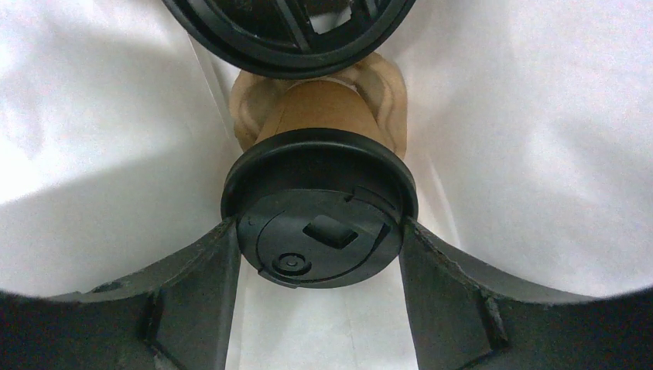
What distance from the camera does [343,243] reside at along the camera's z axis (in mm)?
143

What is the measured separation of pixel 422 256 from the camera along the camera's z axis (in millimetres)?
109

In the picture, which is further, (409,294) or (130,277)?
(409,294)

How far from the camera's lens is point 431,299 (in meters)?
0.100

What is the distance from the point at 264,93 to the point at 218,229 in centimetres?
11.1

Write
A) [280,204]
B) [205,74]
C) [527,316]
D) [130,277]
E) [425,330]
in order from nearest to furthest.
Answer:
[527,316] < [130,277] < [425,330] < [280,204] < [205,74]

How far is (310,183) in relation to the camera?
0.124 m

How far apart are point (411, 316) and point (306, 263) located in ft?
0.163

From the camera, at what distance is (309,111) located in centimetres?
15.9

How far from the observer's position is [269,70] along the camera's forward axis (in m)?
0.155

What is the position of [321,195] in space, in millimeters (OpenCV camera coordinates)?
(-2, 4, 125)

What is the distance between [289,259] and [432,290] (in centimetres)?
6.6

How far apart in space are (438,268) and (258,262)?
8.1 cm

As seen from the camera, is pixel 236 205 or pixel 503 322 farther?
pixel 236 205

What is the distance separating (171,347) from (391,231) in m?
0.090

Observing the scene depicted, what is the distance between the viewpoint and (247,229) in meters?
0.134

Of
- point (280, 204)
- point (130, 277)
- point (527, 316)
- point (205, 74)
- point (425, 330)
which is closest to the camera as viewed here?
point (527, 316)

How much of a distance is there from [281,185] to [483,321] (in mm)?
81

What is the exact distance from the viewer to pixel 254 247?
0.457 ft

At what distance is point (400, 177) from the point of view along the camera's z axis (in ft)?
0.455

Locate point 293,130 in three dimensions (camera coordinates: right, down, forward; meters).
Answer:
(-0.013, -0.022, 0.134)

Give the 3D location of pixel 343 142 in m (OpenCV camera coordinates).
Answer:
(0.006, -0.016, 0.129)

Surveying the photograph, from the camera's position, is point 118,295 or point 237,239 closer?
point 118,295
